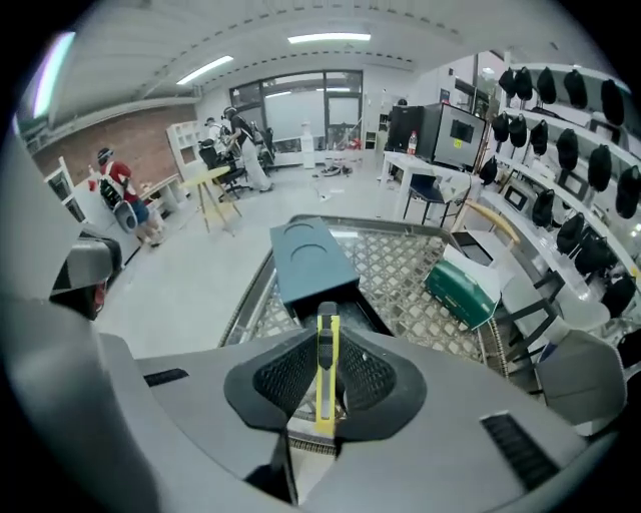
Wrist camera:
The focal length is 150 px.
distance from camera to the green carton at pixel [458, 293]: 0.25 m.
pixel [226, 217]–the green carton at pixel [458, 293] distance: 2.48 m.
the dark box at pixel [347, 303] distance from viewpoint: 0.30 m.
